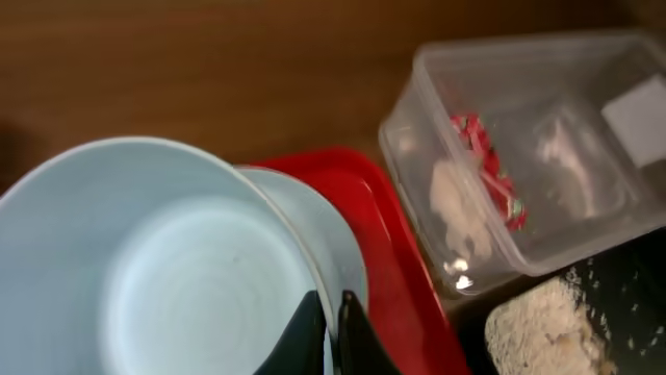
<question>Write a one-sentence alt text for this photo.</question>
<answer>A gripper's dark fingertips meet the rim of a pale round dish, with a red tray and a clear plastic container nearby.</answer>
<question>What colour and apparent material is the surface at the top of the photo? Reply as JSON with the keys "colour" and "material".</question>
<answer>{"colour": "brown", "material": "wood"}</answer>
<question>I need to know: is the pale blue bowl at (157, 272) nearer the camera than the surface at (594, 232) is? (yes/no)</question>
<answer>Yes.</answer>
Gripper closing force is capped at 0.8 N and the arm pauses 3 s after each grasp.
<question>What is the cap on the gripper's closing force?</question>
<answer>The gripper's closing force is capped at 0.8 N.</answer>
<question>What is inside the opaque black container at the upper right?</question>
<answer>The container at the upper right is actually clear plastic, not opaque black, and it holds something red and a white piece, among other things.</answer>
